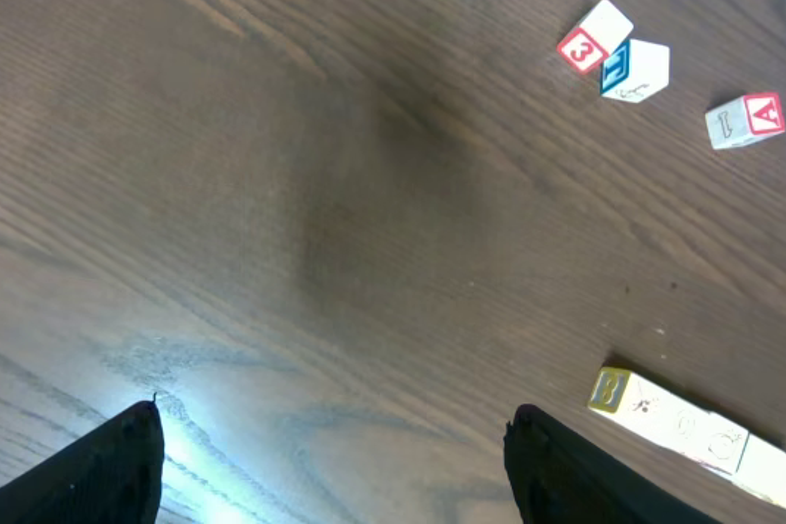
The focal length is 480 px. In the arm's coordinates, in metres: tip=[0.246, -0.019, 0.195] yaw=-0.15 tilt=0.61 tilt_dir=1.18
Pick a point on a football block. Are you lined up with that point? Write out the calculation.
Football block: pixel (601, 30)
Where the gripper would land if it went straight down: (278, 356)
Gap right in the picture ≈ 0.210 m
Gap up in the picture ≈ 0.220 m
Picture right, in the arm's axes = (cos(yaw), sin(yaw)) = (cos(-0.15), sin(-0.15)) = (0.989, -0.149)
Picture up, in the arm's axes = (-sin(yaw), cos(yaw)) = (0.149, 0.989)
Move = gap right × picture right + gap up × picture up = 0.210 × (0.989, -0.149) + 0.220 × (0.149, 0.989) = (0.240, 0.186) m
Target = tip + move = (0.246, -0.019) + (0.240, 0.186) = (0.486, 0.167) m
Length of the move = √(0.240² + 0.186²) = 0.304 m
Lined up (within 0.02 m)? 0.304 ≥ 0.02, so no
